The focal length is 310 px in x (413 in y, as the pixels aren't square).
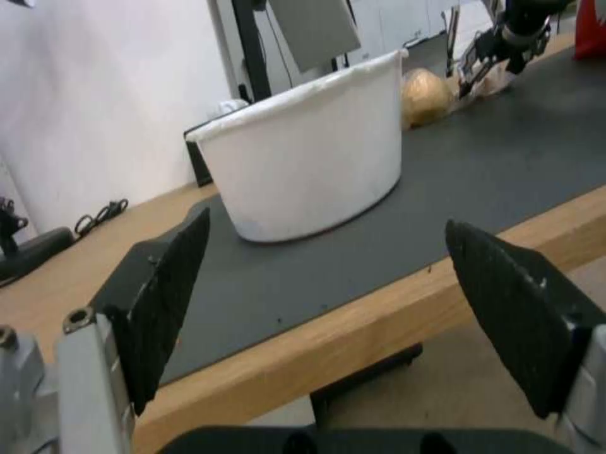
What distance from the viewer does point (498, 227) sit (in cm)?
19.6

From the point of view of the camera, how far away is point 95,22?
0.685 m

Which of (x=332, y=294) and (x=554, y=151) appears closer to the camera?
(x=332, y=294)

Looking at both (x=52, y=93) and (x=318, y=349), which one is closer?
(x=318, y=349)

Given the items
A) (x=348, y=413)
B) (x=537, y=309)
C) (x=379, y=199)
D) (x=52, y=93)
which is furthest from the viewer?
(x=348, y=413)

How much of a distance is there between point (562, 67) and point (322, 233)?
492 millimetres

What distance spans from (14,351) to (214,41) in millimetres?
760

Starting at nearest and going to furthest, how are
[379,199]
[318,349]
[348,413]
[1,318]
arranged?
[318,349] → [379,199] → [1,318] → [348,413]

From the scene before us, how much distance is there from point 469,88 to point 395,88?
0.292 meters

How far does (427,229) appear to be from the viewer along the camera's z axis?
0.222 metres

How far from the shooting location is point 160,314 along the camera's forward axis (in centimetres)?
8.9

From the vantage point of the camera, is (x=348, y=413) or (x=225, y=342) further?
(x=348, y=413)

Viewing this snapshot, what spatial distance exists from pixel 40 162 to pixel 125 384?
88.7cm

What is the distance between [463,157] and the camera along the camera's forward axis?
0.308 metres

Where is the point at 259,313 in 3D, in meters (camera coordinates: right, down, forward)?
(-0.029, 0.044, 0.204)

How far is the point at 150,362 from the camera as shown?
0.084m

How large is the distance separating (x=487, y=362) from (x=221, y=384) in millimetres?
1168

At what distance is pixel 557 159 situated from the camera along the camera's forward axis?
24.3 cm

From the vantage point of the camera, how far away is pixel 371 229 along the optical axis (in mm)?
248

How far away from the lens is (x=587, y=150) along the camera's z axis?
0.239 meters

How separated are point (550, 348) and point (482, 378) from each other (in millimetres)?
1152

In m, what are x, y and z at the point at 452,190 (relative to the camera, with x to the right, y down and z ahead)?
(0.127, -0.023, 0.258)

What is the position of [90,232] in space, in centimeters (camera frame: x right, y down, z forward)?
(-46.0, 0.9, 65.7)
